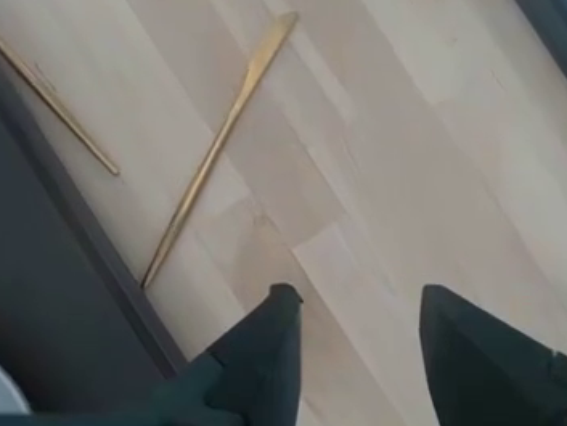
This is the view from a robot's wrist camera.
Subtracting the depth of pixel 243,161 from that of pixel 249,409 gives -0.29 m.
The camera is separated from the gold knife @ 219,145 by 0.36 m.
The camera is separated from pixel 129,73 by 0.36 m.
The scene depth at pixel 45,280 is 0.34 m.
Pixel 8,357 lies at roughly 0.33 m from the camera.
